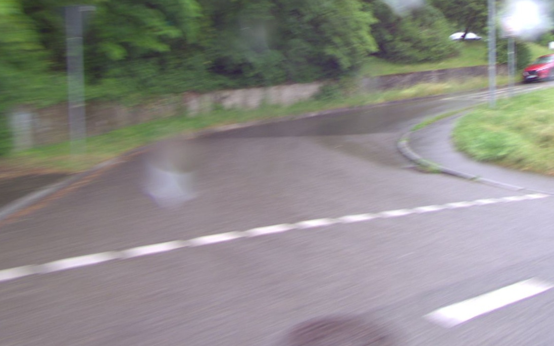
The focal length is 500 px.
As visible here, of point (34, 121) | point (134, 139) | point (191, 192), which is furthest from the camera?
point (134, 139)

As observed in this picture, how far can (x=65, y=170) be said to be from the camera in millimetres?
8983

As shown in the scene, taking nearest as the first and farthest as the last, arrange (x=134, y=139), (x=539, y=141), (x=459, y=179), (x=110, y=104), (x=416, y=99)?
(x=459, y=179) → (x=539, y=141) → (x=134, y=139) → (x=110, y=104) → (x=416, y=99)

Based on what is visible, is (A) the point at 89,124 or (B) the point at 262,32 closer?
(A) the point at 89,124

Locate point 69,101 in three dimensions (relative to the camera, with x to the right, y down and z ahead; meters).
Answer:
(-5.06, -1.72, 12.65)

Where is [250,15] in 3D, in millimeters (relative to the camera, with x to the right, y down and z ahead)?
(-1111, -6397, 20839)

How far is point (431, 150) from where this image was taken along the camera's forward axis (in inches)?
504

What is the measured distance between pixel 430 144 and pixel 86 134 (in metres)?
9.01

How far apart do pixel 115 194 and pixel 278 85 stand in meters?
15.8

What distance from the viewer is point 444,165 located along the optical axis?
11.2 metres

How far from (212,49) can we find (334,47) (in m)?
6.84

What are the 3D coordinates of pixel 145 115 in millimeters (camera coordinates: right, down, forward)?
(-4218, -1800, 16451)

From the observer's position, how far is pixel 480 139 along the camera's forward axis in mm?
12607

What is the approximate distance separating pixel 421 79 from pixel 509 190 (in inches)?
751

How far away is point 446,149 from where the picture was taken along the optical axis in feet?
42.0

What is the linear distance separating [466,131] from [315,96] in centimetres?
1148

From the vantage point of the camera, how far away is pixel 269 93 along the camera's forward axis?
879 inches

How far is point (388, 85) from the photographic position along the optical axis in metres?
27.1

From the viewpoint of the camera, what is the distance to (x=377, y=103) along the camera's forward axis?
80.8 feet

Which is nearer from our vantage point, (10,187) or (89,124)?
(10,187)

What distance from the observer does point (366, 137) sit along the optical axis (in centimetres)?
1557

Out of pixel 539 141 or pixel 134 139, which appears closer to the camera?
pixel 539 141

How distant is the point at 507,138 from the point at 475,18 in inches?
1144
